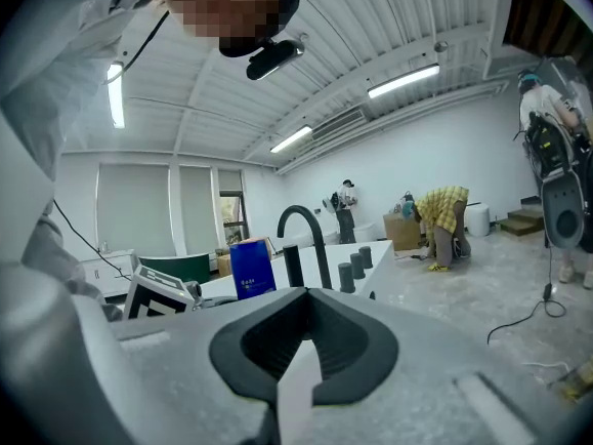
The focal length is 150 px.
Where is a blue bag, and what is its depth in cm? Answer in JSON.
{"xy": [253, 268], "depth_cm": 20.3}
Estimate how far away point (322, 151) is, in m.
3.669
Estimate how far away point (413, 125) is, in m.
2.595
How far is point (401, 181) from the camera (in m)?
2.892
